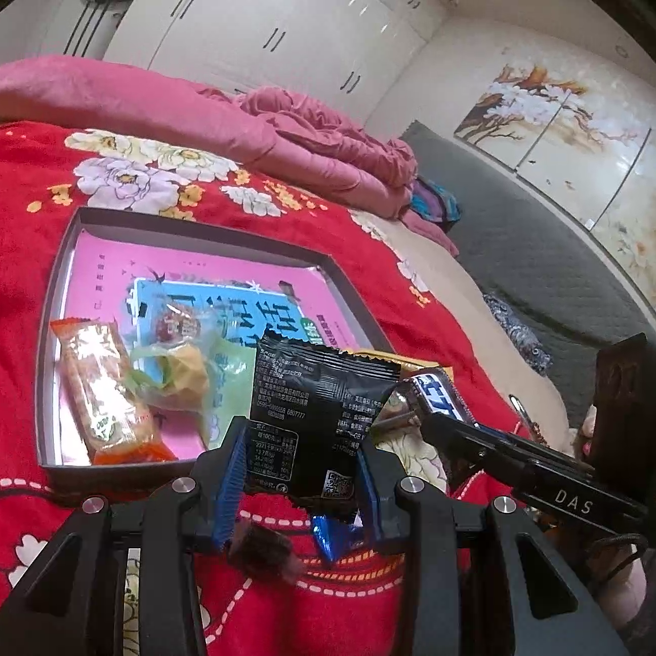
[request] Which side should I shove the brown snack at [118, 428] from, left or right, so it slides out of the frame across the more distant side edge?
A: left
B: right
[reply] A
[request] If the picture were mirrored horizontally, on which side of the brown snack would the black snack packet at [317, 399] show up, right or left?
A: right
B: left
[reply] B
